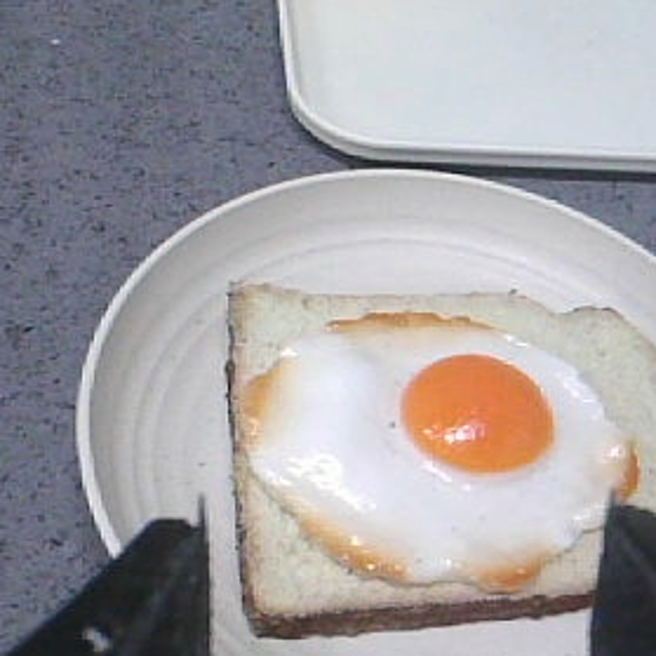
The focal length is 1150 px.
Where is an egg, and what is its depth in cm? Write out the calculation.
Location: (438, 450)
Edge pixels: (331, 325), (541, 566)
Size in pixels = √((541 − 331)² + (566 − 325)²) = 320 px
Actual size ≈ 9.0 cm
Distance from the camera = focal length × actual size / size in pixels = 1150 × 9.0 / 320 = 32.3 cm
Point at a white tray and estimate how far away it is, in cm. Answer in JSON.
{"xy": [647, 5], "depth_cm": 52.9}
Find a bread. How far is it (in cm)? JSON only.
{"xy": [304, 591], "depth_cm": 28.3}
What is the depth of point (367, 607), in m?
0.284
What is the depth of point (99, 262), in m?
0.366
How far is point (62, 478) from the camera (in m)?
0.311
